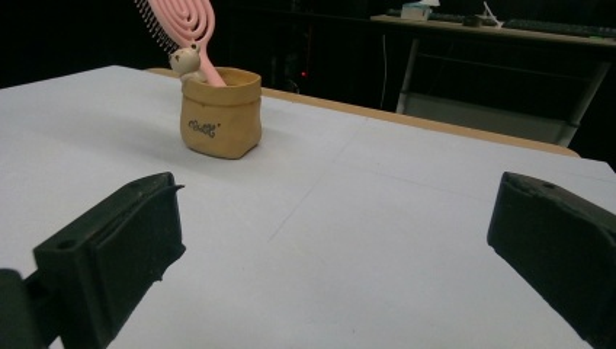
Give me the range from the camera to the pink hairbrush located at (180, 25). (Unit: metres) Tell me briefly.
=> 0.302 m, roughly.
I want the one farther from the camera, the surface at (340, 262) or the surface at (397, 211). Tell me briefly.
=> The surface at (397, 211) is further.
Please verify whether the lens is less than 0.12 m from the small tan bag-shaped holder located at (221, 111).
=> No.
